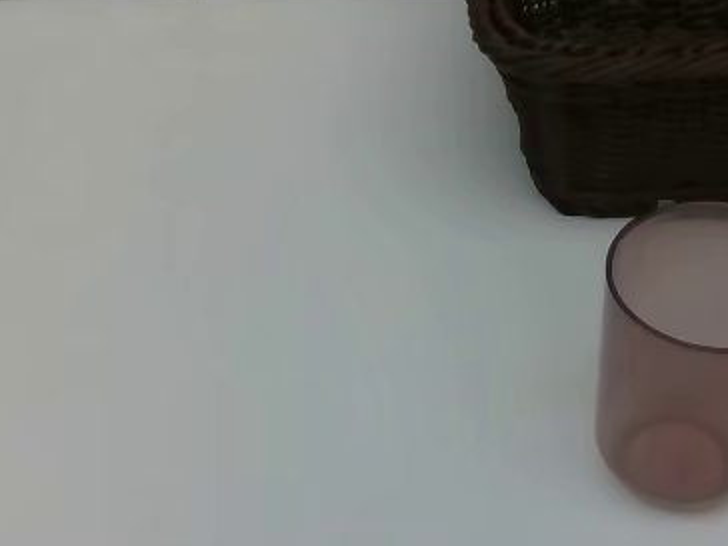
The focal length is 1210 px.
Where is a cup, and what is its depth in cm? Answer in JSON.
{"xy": [703, 355], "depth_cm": 36.4}
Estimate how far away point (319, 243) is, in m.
0.528
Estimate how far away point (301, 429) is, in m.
0.463
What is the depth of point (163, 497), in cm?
44.3
